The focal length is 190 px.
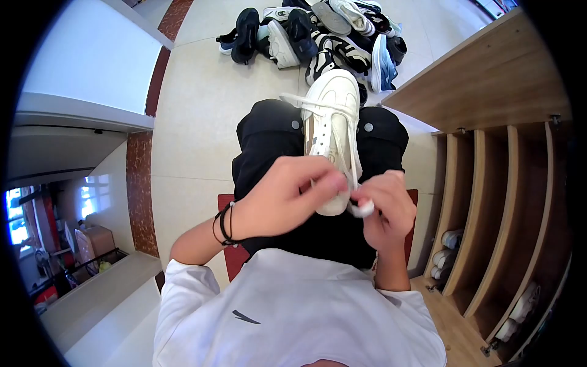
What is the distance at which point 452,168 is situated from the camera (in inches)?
24.93

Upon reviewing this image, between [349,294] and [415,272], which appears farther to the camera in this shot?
[415,272]

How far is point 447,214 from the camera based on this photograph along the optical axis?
26.11 inches

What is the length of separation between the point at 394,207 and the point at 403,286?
25.0 centimetres

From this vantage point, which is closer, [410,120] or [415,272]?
[410,120]

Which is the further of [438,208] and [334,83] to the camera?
[438,208]

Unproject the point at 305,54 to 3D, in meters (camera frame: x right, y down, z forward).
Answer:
(0.043, -0.513, 0.618)

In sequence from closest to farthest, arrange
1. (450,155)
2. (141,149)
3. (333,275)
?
(333,275), (450,155), (141,149)

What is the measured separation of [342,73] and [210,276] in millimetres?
422

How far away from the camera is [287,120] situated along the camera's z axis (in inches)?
11.16

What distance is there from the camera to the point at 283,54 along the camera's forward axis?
0.658 metres

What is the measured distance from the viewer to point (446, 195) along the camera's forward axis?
2.151 feet

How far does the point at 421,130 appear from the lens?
77.5 cm

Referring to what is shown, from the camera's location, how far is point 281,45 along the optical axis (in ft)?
2.078

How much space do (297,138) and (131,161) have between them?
116.4cm

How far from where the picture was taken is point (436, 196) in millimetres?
799

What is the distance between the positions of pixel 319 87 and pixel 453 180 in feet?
2.578

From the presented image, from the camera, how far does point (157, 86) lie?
75.3cm

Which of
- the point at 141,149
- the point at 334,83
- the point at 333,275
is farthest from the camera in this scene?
the point at 141,149

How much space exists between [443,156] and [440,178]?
12.6cm

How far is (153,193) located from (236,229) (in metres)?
0.978

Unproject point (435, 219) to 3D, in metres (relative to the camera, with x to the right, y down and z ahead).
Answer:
(0.780, 0.194, 0.812)

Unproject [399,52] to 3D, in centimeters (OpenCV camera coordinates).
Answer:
(50.6, -63.4, 63.8)
